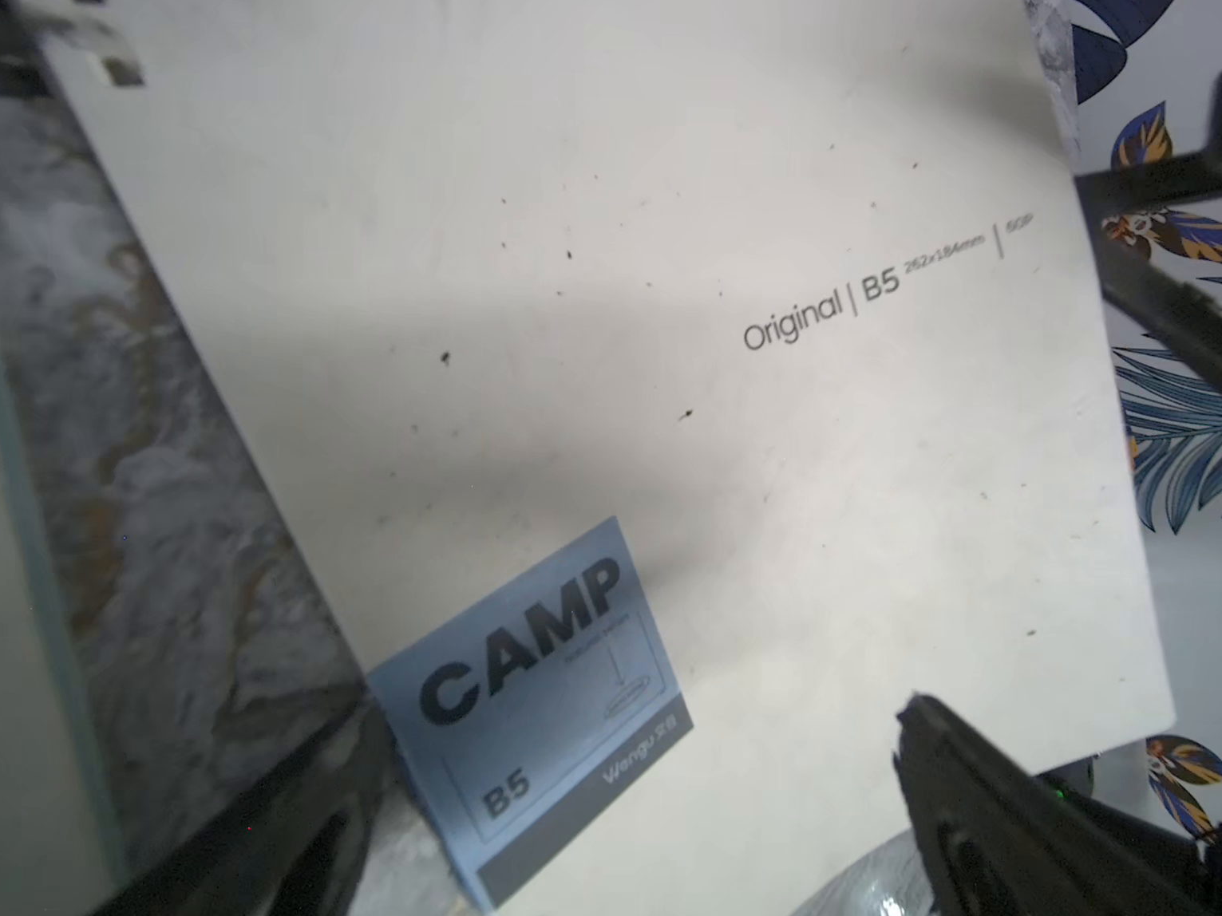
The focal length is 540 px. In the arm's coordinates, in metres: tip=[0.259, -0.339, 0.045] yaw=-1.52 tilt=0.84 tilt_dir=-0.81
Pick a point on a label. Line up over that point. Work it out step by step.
Label: pixel (531, 701)
Going straight down, the gripper lands at: (561, 675)
Offset right in the picture ≈ -0.006 m
Offset up in the picture ≈ -0.004 m
Picture right, in the arm's axes = (cos(yaw), sin(yaw)) = (cos(-1.52), sin(-1.52)) = (0.051, -0.999)
Picture up, in the arm's axes = (-sin(yaw), cos(yaw)) = (0.999, 0.051)
Move = offset right * picture right + offset up * picture up = -0.006 * (0.051, -0.999) + (-0.004) * (0.999, 0.051) = (-0.004, 0.006) m
Target = tip + move = (0.259, -0.339) + (-0.004, 0.006) = (0.255, -0.333) m
Length of the move = sqrt((-0.004)^2 + 0.006^2) = 0.007 m
Lined up already (within 0.02 m)? 0.007 < 0.02, so yes
